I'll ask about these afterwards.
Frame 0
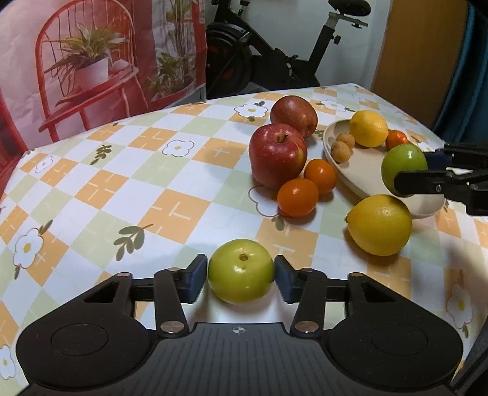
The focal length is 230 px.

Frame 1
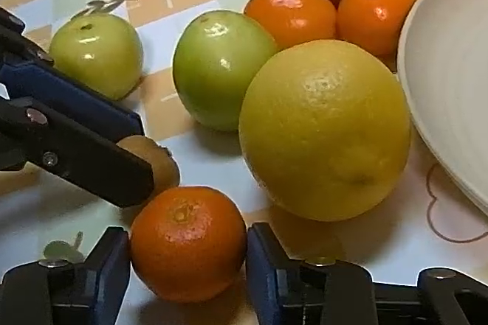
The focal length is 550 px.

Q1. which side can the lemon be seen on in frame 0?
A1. Right

